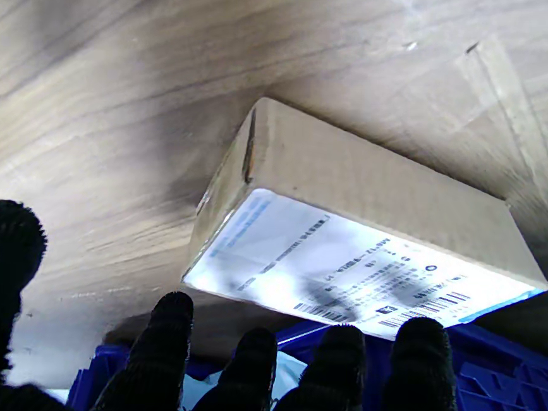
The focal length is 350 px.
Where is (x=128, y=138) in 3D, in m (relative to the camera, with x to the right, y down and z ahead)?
(-0.064, -0.029, 0.146)

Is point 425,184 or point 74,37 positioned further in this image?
point 425,184

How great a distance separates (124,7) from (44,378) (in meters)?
0.716

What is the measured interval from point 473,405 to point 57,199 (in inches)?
10.01

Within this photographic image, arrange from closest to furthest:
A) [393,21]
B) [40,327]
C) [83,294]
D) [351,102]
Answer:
[393,21]
[351,102]
[83,294]
[40,327]

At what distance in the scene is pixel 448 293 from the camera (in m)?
0.145

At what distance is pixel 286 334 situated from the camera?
0.277 meters

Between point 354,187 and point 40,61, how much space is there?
123mm

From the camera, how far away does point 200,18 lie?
0.355 ft

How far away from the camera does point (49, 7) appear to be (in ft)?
0.343

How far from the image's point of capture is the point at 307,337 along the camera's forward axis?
26.5cm

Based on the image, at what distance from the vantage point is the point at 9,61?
0.118 metres

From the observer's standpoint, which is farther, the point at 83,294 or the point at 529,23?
the point at 83,294

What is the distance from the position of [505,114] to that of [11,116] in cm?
19.6

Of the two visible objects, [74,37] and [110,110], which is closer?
[74,37]

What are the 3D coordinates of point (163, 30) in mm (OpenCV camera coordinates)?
(-36, -57, 111)

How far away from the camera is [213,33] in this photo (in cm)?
11.2

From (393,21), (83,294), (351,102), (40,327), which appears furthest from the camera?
(40,327)

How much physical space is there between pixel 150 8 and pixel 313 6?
5.1 cm

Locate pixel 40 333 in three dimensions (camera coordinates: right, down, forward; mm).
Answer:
(-274, 151, 370)

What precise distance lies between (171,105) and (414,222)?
3.91 inches

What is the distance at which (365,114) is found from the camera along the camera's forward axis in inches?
5.31

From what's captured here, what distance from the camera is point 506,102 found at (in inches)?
5.12
